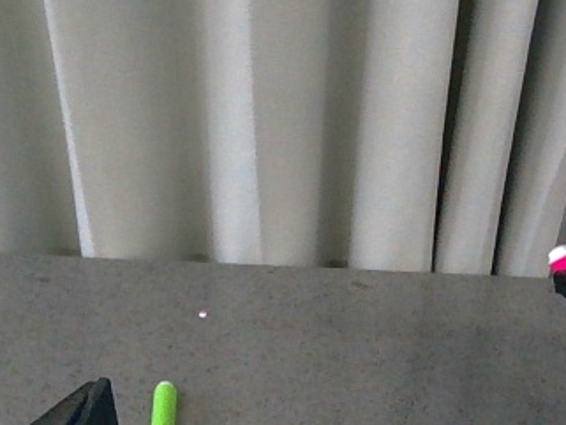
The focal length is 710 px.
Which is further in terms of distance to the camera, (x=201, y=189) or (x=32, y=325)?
(x=201, y=189)

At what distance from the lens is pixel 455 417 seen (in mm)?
485

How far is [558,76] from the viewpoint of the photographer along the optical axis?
55.7 cm

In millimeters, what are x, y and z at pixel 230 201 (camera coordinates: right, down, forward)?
(-47, -9, 645)

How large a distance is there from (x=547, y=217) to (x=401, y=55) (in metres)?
0.201

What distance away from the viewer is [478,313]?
60.3cm

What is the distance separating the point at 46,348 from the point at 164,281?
0.413 ft

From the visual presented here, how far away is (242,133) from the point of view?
600mm

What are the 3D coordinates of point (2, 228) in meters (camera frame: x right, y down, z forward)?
(-0.264, 0.016, 0.682)

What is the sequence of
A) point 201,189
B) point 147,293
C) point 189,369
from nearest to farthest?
point 189,369 → point 147,293 → point 201,189

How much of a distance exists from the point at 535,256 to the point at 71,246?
0.452 metres

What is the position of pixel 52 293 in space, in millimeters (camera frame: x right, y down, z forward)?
(-200, 71, 622)

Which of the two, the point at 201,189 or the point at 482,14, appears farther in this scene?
the point at 201,189

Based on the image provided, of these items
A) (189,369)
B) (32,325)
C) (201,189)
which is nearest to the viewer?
(189,369)

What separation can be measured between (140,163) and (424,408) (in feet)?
1.074

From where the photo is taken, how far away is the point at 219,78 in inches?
23.47

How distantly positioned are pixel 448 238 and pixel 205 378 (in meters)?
0.264

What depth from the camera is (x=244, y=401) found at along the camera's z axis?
499 mm

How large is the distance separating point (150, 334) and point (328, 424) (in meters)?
0.173

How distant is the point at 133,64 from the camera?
23.43 inches

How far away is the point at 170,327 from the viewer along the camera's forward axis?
0.581 meters

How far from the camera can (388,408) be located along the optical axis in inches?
19.45

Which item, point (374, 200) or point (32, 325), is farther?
point (374, 200)
